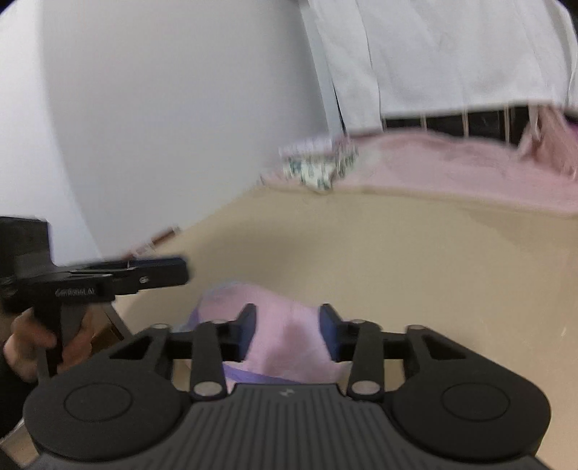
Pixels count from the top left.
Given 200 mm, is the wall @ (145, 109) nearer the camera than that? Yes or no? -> no
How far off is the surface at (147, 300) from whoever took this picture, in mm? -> 366 mm
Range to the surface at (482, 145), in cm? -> 57.9 cm
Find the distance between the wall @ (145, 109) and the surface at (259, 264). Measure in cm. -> 43.3 cm
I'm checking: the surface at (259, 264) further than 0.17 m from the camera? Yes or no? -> yes
